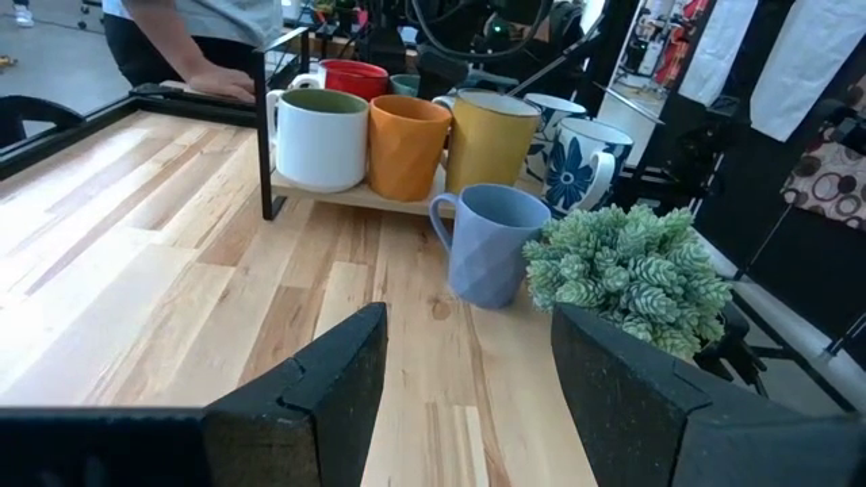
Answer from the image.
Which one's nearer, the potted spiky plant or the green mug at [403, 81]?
From the camera's viewpoint, the closer of the potted spiky plant and the green mug at [403, 81] is the potted spiky plant.

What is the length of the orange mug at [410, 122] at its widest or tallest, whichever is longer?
Physically, the orange mug at [410, 122] is about 124mm in length.

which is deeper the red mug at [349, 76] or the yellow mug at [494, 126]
Of the red mug at [349, 76] and the yellow mug at [494, 126], the more distant from the viewpoint is the red mug.

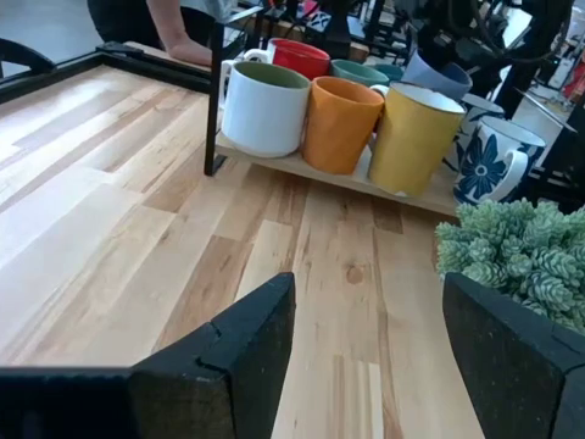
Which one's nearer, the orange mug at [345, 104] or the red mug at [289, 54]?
From the camera's viewpoint, the closer of the orange mug at [345, 104] and the red mug at [289, 54] is the orange mug.

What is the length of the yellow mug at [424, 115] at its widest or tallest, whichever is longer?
Physically, the yellow mug at [424, 115] is about 135mm in length.

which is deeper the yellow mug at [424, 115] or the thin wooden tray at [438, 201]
Of the yellow mug at [424, 115] and the thin wooden tray at [438, 201], the more distant from the viewpoint is the thin wooden tray.

